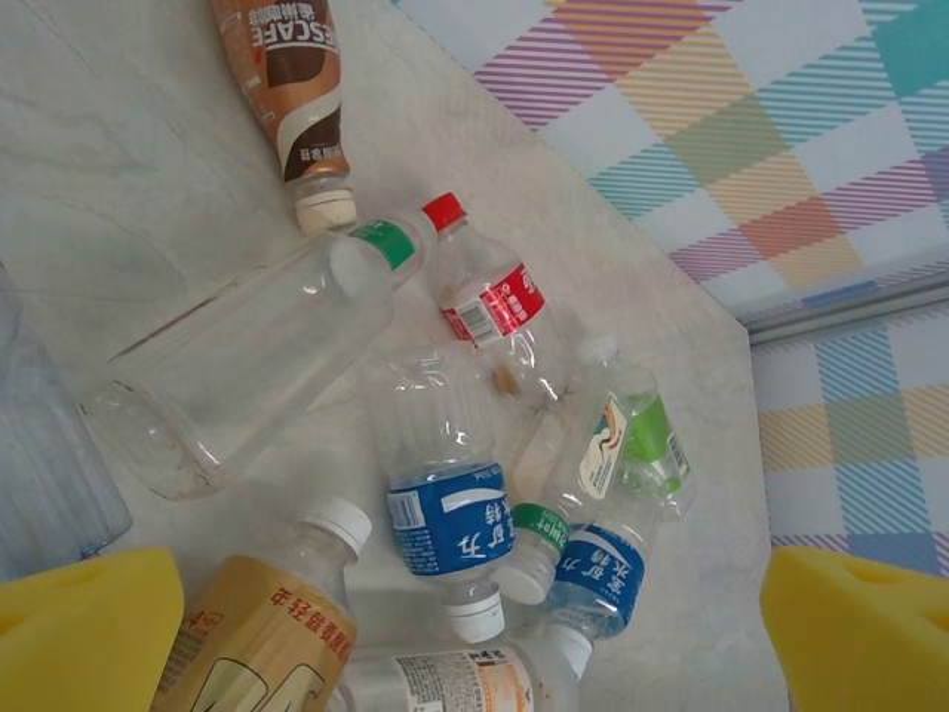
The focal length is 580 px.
Operator: Which direction, right or left in the image, do you nudge the brown coffee bottle at x=297, y=88 to move it farther from the blue-labelled bottle at x=445, y=521?
Robot: Left
Operator: Holding the brown coffee bottle at x=297, y=88 still, which way must the gripper be shifted, right or left as the camera sees it, to end up at the brown coffee bottle at x=297, y=88?
Robot: Left
